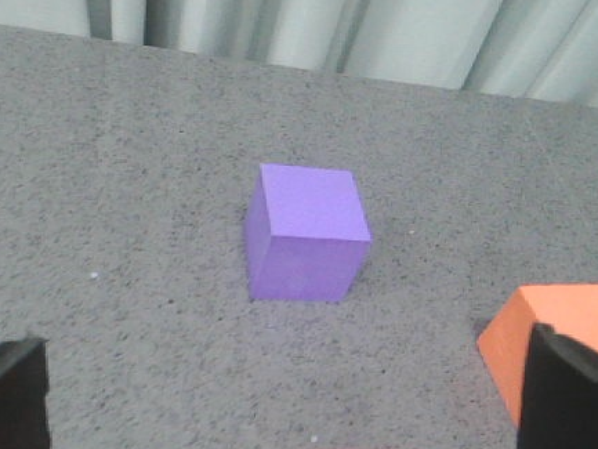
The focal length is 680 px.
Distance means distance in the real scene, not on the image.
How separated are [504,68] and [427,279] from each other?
288mm

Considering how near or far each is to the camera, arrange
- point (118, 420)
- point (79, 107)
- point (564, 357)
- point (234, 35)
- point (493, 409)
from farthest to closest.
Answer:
point (234, 35) > point (79, 107) > point (493, 409) > point (118, 420) > point (564, 357)

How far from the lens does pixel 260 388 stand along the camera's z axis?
1.239ft

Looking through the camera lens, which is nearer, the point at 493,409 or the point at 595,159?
the point at 493,409

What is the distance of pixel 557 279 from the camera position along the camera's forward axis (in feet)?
1.650

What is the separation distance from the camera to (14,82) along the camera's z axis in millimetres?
508

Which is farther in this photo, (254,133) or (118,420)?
(254,133)

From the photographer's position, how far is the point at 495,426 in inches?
15.70

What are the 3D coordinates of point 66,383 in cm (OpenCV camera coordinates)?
(-12.1, 8.3, 35.2)

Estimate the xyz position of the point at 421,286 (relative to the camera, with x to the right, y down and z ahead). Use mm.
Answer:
(84, 42, 464)

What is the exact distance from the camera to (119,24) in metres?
0.573

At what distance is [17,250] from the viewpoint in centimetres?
40.3

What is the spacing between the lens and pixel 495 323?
1.381 ft

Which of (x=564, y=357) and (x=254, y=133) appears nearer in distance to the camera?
(x=564, y=357)

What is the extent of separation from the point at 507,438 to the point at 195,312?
0.639 ft

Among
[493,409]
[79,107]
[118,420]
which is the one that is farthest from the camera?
[79,107]

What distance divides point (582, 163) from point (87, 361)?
0.466 m

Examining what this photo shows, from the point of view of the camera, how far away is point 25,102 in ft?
1.626

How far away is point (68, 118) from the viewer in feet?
1.624

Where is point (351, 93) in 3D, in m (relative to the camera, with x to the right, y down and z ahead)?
(0.047, -0.118, 0.611)

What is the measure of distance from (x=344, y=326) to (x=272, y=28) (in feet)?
1.027

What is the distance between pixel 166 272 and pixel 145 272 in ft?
0.041

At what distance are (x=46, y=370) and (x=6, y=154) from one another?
40.1 cm
